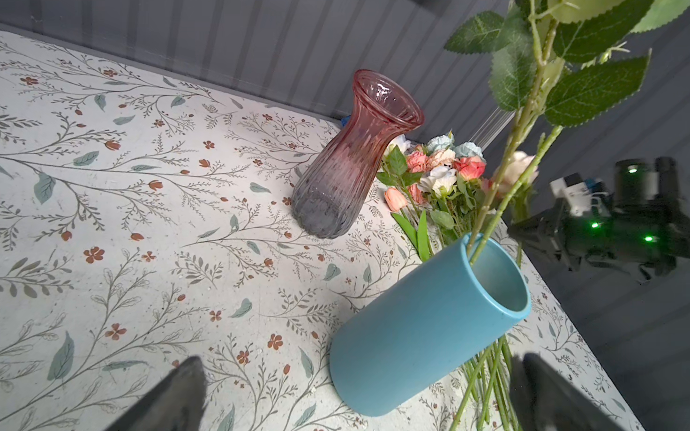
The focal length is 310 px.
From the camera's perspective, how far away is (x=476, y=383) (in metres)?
0.452

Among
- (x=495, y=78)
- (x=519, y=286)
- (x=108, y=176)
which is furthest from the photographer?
(x=108, y=176)

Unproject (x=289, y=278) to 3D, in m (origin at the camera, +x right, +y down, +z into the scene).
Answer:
(-0.070, 0.074, 0.415)

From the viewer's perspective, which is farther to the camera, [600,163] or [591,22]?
[600,163]

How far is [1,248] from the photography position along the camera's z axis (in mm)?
298

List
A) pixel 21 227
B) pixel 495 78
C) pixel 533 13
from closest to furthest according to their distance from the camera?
pixel 533 13, pixel 495 78, pixel 21 227

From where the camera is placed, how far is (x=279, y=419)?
319mm

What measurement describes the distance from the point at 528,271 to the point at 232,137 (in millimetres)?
680

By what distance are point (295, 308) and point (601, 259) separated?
421 mm

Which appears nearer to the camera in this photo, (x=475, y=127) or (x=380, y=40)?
(x=380, y=40)

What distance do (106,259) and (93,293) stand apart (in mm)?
35

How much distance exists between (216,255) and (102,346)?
0.419 feet

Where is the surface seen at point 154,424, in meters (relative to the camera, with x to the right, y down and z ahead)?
(-0.043, 0.044, 0.077)

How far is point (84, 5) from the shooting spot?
47.4cm

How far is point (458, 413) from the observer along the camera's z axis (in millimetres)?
397

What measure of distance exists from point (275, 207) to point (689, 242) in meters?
0.512

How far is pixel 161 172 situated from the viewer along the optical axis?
16.50 inches

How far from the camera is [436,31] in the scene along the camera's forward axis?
2.135 ft

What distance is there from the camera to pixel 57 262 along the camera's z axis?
31.0cm

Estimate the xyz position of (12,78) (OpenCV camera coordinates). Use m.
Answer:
(-0.406, -0.158, 0.398)

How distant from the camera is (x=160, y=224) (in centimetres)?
37.7

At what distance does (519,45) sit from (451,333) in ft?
0.639
